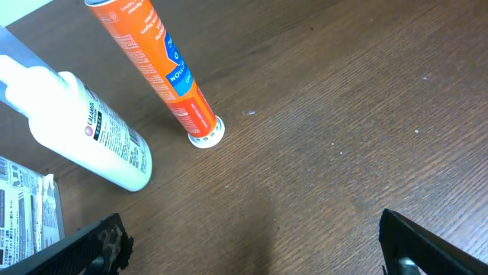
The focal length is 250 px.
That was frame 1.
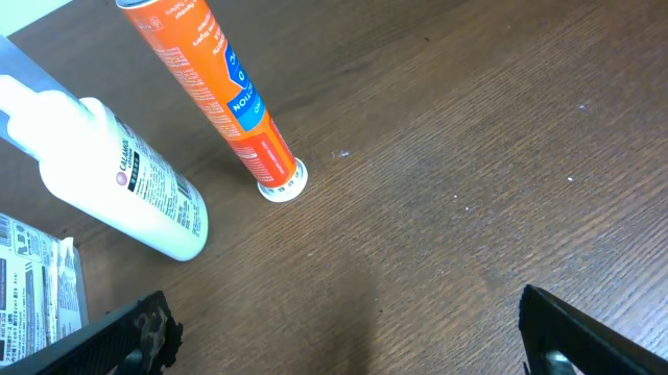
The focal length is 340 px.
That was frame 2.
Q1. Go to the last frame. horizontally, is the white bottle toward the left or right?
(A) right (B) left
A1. (B) left

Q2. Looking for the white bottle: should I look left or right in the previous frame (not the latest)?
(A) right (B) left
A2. (B) left

